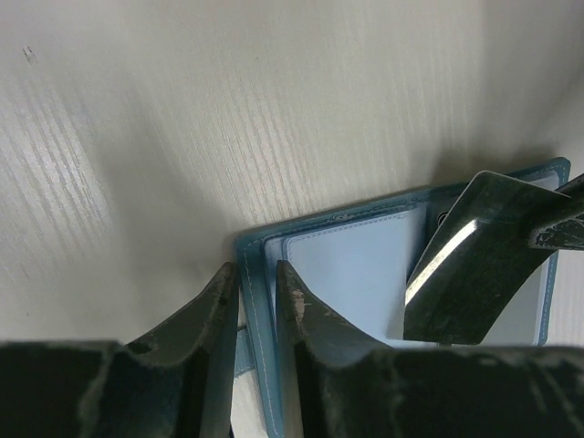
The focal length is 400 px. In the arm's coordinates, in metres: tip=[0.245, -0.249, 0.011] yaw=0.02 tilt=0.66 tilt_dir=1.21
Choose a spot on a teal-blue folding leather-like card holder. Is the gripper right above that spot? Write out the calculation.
Teal-blue folding leather-like card holder: at (352, 246)
Where the gripper would land: (255, 269)
Gap right in the image ≈ 0.038 m
Gap up in the image ≈ 0.006 m
Image right, in the arm's axes = (cos(yaw), sin(yaw)) = (cos(0.02), sin(0.02)) = (1.000, 0.020)
Image up, in the arm's axes = (-sin(yaw), cos(yaw)) = (-0.020, 1.000)
Move = gap right · image right + gap up · image up = 0.038 · (1.000, 0.020) + 0.006 · (-0.020, 1.000) = (0.038, 0.007) m
New position = tip + move = (0.245, -0.249) + (0.038, 0.007) = (0.283, -0.242) m
Distance to move = √(0.038² + 0.007²) = 0.039 m
Lined up (within 0.02 m)? 0.039 ≥ 0.02, so no
